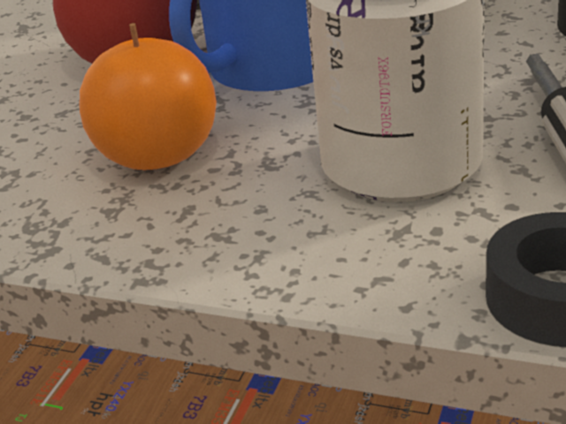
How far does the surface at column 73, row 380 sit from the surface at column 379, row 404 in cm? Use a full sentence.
The estimated distance from the surface at column 73, row 380 to the surface at column 379, row 404 is 50.5 centimetres.
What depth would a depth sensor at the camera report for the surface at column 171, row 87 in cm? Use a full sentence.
From where the picture was taken, the surface at column 171, row 87 is about 41.7 centimetres away.
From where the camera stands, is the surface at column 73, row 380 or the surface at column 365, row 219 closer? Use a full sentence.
Weighing the surface at column 73, row 380 against the surface at column 365, row 219 for camera distance, the nearer is the surface at column 365, row 219.
